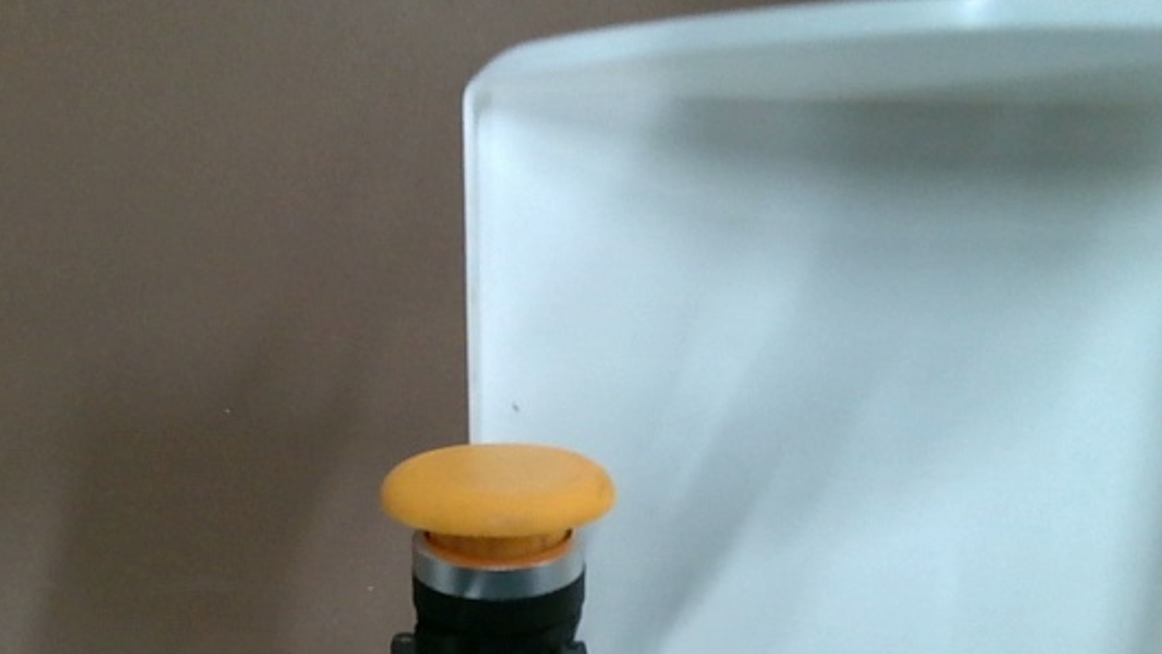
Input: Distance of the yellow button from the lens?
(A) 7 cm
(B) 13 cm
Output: B
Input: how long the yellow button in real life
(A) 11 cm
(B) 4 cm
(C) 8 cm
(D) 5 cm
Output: B
